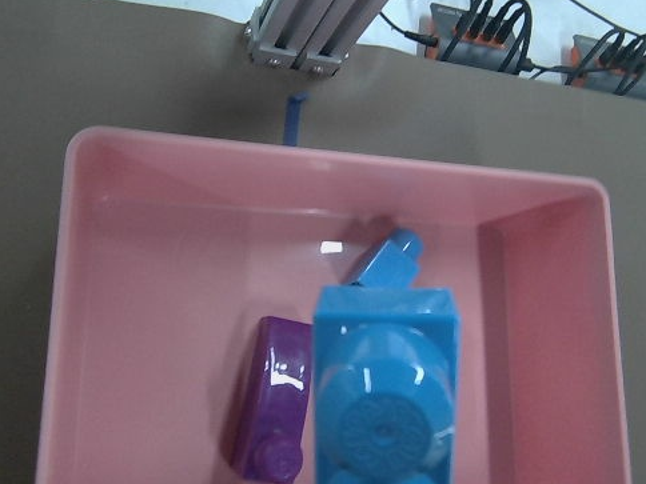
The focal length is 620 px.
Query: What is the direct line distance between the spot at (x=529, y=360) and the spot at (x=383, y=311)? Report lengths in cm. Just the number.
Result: 35.3
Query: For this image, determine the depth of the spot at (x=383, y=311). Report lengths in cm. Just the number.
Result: 13.6
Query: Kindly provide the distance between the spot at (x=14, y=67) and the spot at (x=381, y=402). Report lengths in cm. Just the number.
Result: 36.9
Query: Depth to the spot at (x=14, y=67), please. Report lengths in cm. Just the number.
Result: 39.3
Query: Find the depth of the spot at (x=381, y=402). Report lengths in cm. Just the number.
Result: 12.2
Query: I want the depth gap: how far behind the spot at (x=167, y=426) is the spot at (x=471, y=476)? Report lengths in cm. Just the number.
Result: 5.9
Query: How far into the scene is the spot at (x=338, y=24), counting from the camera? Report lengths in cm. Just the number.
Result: 39.7
